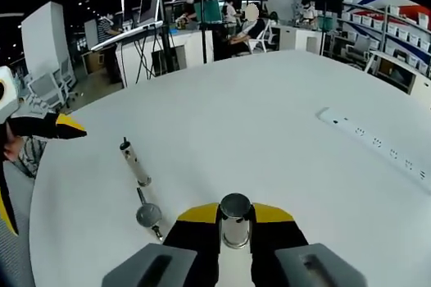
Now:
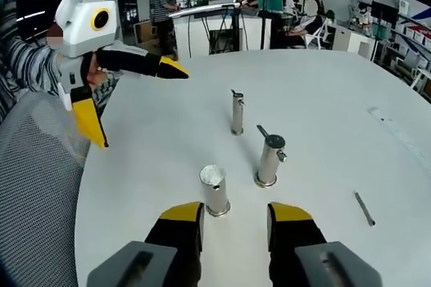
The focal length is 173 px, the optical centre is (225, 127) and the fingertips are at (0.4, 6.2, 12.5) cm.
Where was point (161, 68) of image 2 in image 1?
[59, 129]
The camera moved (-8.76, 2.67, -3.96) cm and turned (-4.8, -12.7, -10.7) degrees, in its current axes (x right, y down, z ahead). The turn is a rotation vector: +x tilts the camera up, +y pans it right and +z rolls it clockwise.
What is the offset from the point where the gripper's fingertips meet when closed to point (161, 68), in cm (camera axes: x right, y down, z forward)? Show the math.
Match in image 1: (59, 129)
Lens distortion: too large to triangulate
Depth ~ 21.6 cm
Right of the camera ~ -8.9 cm
Down from the camera ~ -8.1 cm
From the fingertips = (right, down, depth) - fingertips = (-8.9, -8.1, 21.6) - (0.4, 6.2, 12.5) = (-9.3, -14.3, 9.1) cm
Between the fingers? no
